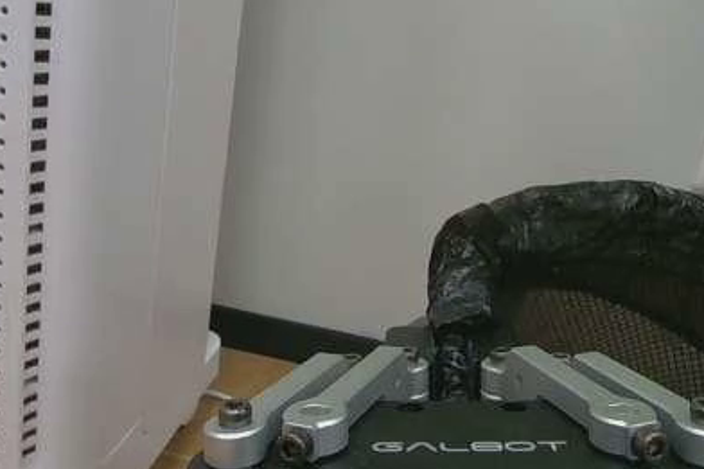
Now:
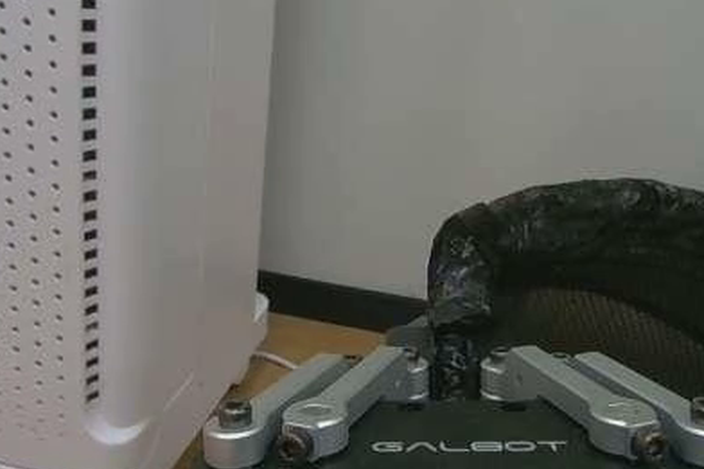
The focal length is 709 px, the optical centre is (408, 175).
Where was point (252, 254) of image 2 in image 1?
[206, 287]
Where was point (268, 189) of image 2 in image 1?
[226, 224]
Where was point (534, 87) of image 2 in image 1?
[495, 134]
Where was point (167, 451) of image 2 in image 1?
out of view
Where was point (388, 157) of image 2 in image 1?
[349, 197]
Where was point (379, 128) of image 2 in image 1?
[341, 168]
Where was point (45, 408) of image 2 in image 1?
out of view
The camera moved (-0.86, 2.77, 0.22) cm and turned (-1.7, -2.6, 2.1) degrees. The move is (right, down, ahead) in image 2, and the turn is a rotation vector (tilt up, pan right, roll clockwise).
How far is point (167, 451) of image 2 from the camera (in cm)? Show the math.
In image 1: out of view, so can't triangulate
Depth by eye ≈ 58.9 cm
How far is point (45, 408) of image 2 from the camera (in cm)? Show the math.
In image 1: out of view, so can't triangulate
Depth by eye ≈ 50.3 cm
